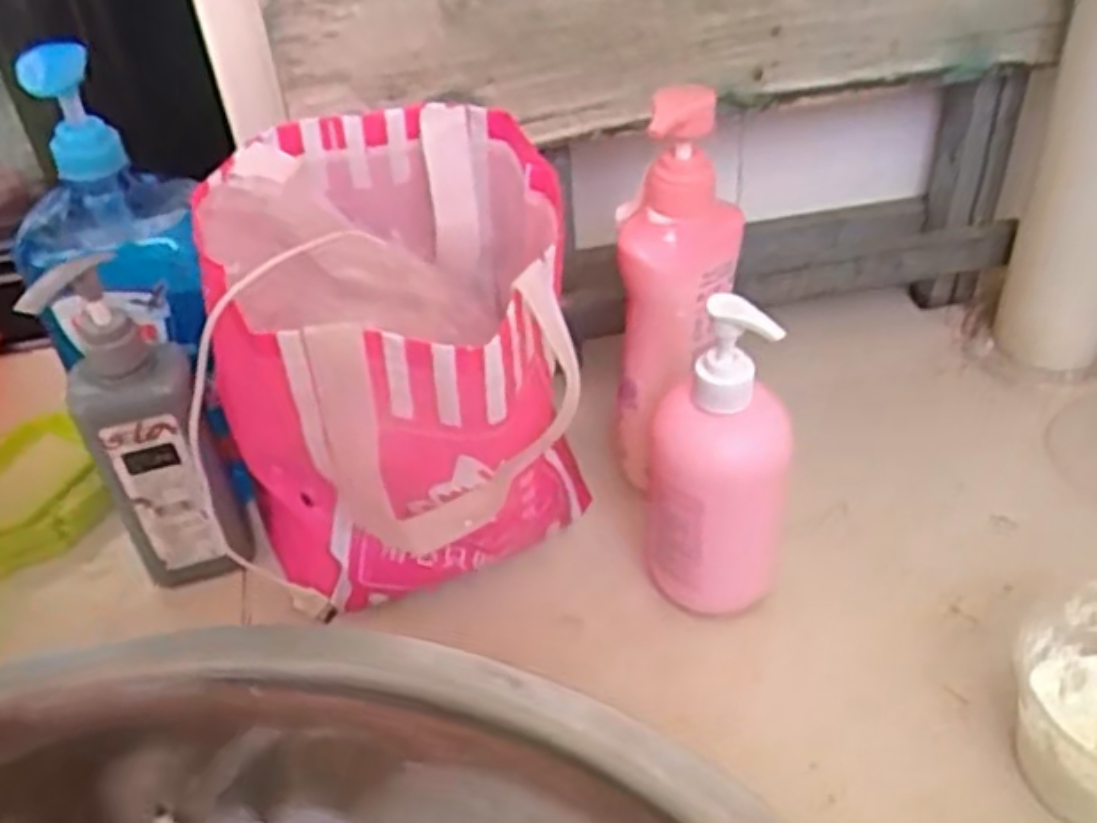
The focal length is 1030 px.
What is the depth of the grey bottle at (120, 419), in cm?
59.5
